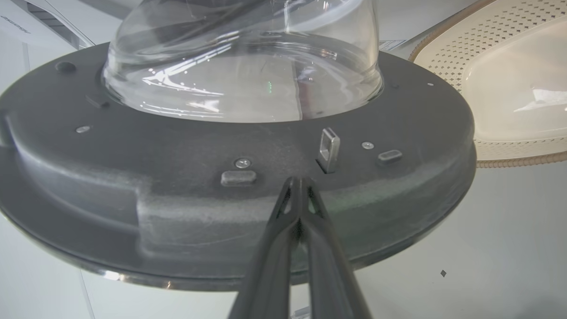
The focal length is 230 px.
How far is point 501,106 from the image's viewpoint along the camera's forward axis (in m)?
0.388

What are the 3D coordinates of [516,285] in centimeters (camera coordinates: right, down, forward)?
(39.3, 21.3, 36.2)

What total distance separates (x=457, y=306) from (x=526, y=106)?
40.2 centimetres

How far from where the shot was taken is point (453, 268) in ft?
1.540

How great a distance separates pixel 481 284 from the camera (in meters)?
0.415

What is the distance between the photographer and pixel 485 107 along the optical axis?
40.8 cm

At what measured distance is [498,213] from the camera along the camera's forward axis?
0.393 meters

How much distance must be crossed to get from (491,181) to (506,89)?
163mm

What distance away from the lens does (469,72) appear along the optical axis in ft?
1.204

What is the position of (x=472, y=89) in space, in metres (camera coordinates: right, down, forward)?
(0.334, -0.124, 0.397)

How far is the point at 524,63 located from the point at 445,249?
37.6 cm

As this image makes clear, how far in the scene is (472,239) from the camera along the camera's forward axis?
434 millimetres

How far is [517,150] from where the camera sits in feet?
1.179

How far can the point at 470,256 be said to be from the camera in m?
0.438

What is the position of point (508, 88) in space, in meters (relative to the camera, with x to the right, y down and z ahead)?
(0.379, -0.119, 0.369)

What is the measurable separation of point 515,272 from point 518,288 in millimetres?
27
